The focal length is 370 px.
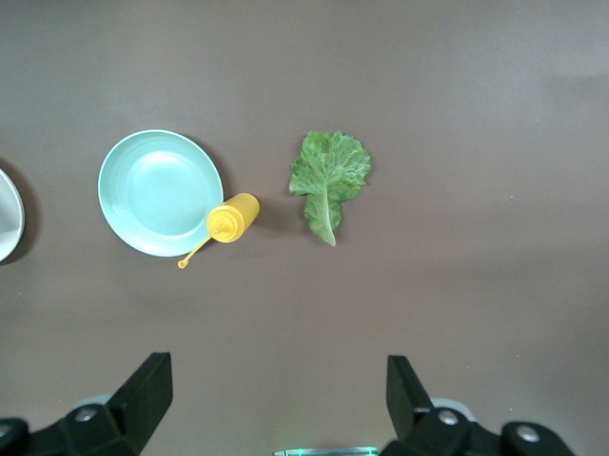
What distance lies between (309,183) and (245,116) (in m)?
0.144

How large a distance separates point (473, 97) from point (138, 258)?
1.950 ft

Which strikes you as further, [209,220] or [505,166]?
[505,166]

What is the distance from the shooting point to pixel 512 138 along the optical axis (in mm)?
555

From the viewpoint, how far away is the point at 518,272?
602mm

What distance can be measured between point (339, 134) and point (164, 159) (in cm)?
27.6

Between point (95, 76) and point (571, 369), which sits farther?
point (571, 369)

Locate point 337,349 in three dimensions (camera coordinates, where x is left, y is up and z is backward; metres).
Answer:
(-0.054, -0.211, -0.648)

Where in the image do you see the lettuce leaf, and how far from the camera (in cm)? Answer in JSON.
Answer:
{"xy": [328, 176], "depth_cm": 56.1}

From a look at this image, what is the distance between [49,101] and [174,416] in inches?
23.27

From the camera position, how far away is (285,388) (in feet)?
2.199

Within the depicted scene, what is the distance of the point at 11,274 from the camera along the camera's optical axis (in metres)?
0.641

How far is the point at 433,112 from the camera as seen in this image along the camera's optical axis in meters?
0.552

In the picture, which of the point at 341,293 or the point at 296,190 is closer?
the point at 296,190

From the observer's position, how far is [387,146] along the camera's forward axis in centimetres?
56.7

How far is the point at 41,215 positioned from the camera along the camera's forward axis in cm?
61.4

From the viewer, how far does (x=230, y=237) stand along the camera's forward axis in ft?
1.491

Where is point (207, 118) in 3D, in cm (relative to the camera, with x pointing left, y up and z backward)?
(15.3, 17.2, -56.7)
